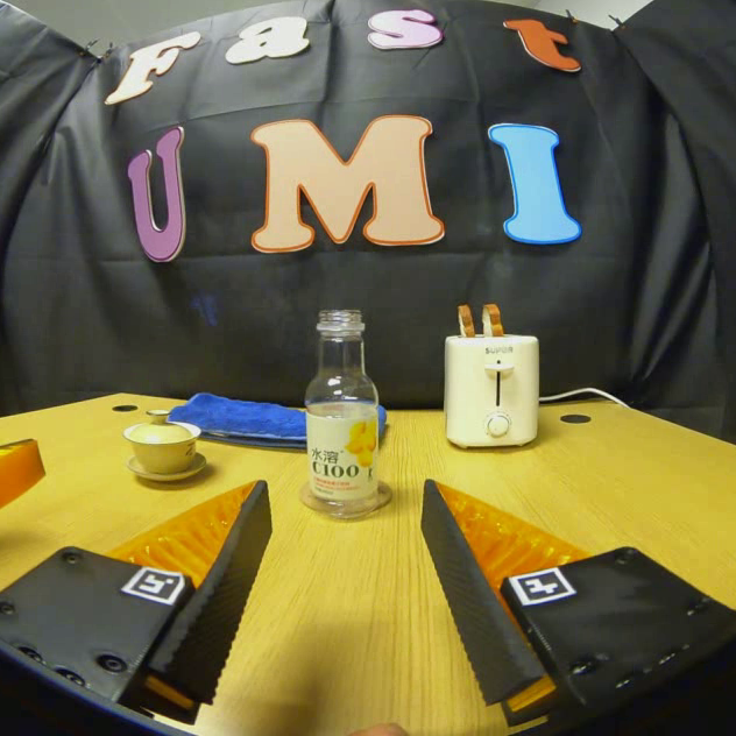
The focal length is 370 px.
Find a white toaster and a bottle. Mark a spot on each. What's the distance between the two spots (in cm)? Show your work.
White toaster: pixel (492, 390), depth: about 48.2 cm
Bottle: pixel (342, 422), depth: about 31.5 cm
Difference across the image: about 20.1 cm
Depth difference = 48.2 - 31.5 = 16.7 cm
Total distance = sqrt(difference across the image^2 + depth difference^2) = sqrt(20.1^2 + 16.7^2) = 26.1 cm
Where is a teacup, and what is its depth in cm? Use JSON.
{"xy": [163, 445], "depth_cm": 36.8}
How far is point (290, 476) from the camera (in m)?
0.429
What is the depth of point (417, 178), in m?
0.710
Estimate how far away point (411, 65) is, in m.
0.713
